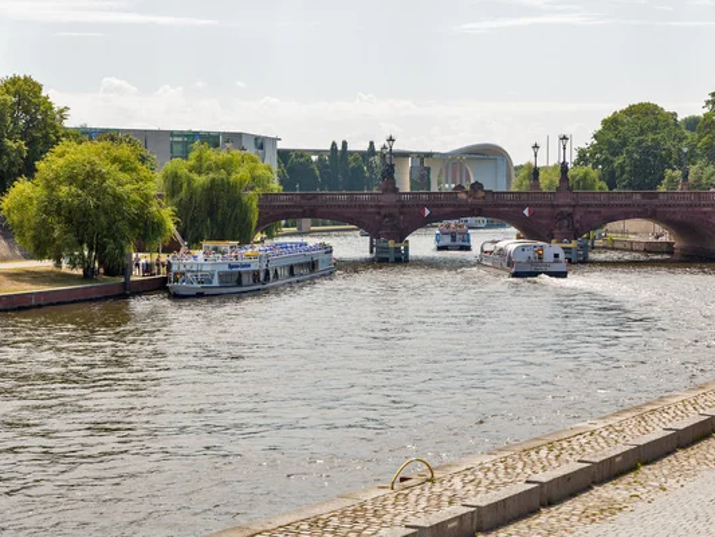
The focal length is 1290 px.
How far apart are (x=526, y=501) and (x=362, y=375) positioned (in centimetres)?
2666

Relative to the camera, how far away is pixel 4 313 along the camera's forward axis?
7714cm

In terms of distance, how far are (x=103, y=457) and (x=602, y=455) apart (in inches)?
598

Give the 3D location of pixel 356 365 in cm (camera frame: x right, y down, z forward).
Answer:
(-6, 417, 5528)

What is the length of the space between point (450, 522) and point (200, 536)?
7015mm

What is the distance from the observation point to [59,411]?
44.4 meters

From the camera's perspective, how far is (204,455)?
122 feet

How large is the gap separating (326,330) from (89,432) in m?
29.1

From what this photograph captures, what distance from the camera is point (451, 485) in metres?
28.0

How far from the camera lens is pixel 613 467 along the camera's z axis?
29182 mm

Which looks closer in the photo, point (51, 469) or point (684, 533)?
point (684, 533)

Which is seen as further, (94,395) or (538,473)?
(94,395)

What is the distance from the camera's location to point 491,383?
50.2 metres

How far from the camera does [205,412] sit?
44082 millimetres

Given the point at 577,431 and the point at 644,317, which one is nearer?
the point at 577,431

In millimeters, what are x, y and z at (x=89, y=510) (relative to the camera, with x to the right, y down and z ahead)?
(-6521, 5886, 31399)

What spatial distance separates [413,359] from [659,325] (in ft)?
65.9

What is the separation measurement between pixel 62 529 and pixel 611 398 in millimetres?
23393

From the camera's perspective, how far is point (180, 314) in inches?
3067

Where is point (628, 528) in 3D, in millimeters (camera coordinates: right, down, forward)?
(5245, 5024, 24965)

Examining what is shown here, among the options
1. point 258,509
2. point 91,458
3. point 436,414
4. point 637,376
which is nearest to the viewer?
point 258,509

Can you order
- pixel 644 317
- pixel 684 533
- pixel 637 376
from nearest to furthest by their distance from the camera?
pixel 684 533 < pixel 637 376 < pixel 644 317

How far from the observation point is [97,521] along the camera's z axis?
30413 mm
